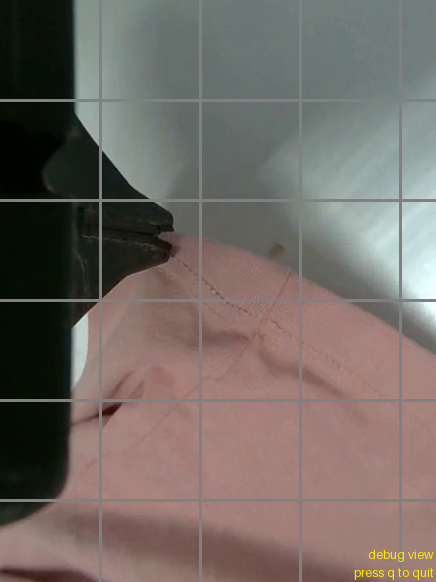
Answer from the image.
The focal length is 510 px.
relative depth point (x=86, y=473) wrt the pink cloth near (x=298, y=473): 4 centimeters.
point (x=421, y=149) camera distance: 13 centimeters.
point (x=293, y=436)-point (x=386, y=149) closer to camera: Point (x=386, y=149).
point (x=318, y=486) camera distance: 16 centimeters.
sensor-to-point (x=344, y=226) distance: 15 centimeters.
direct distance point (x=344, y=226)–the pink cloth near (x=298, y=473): 8 centimeters.
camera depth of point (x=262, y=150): 15 centimeters.
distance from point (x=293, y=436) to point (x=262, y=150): 9 centimeters.
